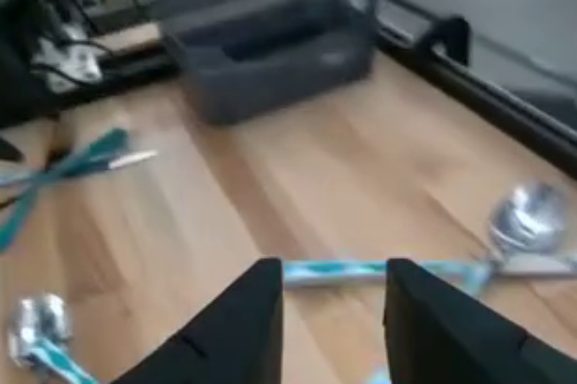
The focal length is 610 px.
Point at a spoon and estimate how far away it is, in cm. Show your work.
Position in the image: (529, 214)
Edges: (491, 219), (564, 219)
Apparent size = 564 − 491 = 73 px
Actual size ≈ 4.4 cm
Distance = focal length × actual size / apparent size = 610 × 4.4 / 73 = 36.8 cm
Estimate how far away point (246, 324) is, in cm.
7.7
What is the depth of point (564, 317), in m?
0.34
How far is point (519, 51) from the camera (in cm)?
243.6
